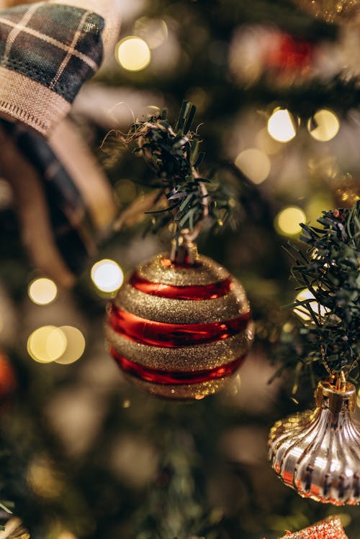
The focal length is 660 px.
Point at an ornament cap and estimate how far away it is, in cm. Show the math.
Pixel: (336, 397)
Opposite edges: (315, 393), (356, 399)
Size in pixels = √((356 - 315)² + (399 - 393)²) = 41 px
Actual size ≈ 1.6 cm
Distance from the camera = focal length · actual size / size in pixels = 660 · 1.6 / 41 = 25.8 cm
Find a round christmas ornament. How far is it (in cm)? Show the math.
Pixel: (179, 325)
Opposite edges: (165, 397), (195, 247)
Size in pixels = √((195 - 165)² + (397 - 247)²) = 153 px
Actual size ≈ 6.4 cm
Distance from the camera = focal length · actual size / size in pixels = 660 · 6.4 / 153 = 27.6 cm
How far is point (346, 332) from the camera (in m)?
0.249
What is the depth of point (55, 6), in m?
0.263
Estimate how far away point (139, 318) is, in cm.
27.3
